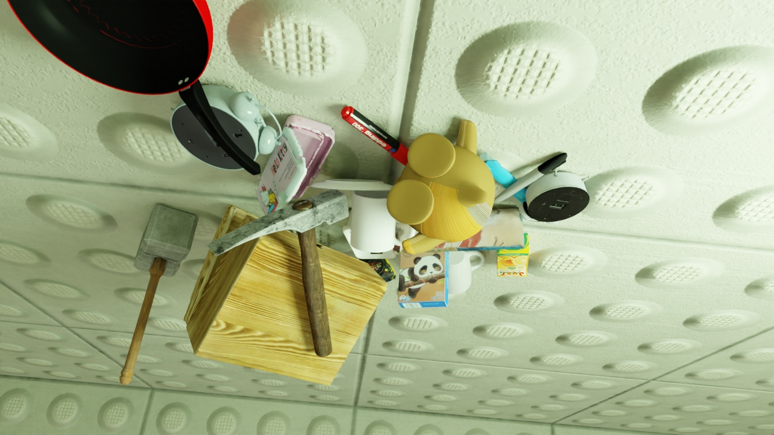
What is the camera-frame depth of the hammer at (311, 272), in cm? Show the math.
Edge pixels: (325, 191), (324, 356)
Actual size across the view ~ 26.2 cm
Size in the image = sqrt((325 - 324)**2 + (356 - 191)**2) = 165 px
Focal length ~ 550 px
Distance = focal length * actual size / size in the image = 550 * 26.2 / 165 = 87.3 cm
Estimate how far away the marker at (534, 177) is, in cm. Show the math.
Edge pixels: (494, 200), (567, 155)
Actual size across the view ~ 13.1 cm
Size in the image = sqrt((567 - 494)**2 + (200 - 155)**2) = 86 px
Distance = focal length * actual size / size in the image = 550 * 13.1 / 86 = 83.8 cm
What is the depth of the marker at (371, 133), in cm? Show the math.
Edge pixels: (341, 109), (407, 158)
Actual size across the view ~ 11.8 cm
Size in the image = sqrt((407 - 341)**2 + (158 - 109)**2) = 82 px
Distance = focal length * actual size / size in the image = 550 * 11.8 / 82 = 79.1 cm
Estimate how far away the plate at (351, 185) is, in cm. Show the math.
Edge pixels: (312, 184), (391, 186)
Actual size across the view ~ 12.4 cm
Size in the image = sqrt((391 - 312)**2 + (186 - 184)**2) = 79 px
Distance = focal length * actual size / size in the image = 550 * 12.4 / 79 = 86.3 cm
